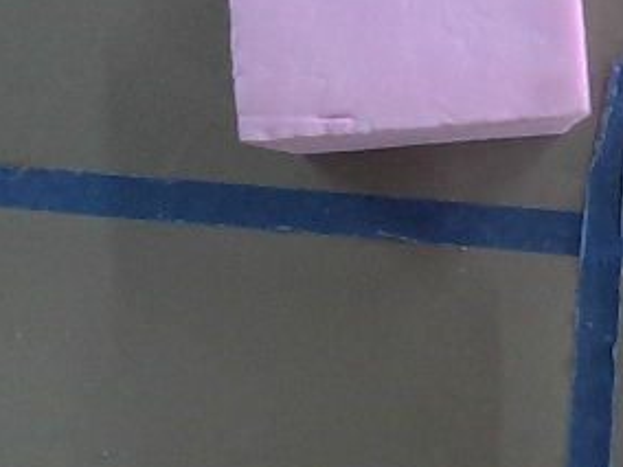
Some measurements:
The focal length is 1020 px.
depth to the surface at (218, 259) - 24 cm
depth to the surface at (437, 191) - 23 cm
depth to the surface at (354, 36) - 17 cm
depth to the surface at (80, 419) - 24 cm
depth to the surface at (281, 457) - 23 cm
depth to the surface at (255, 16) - 17 cm
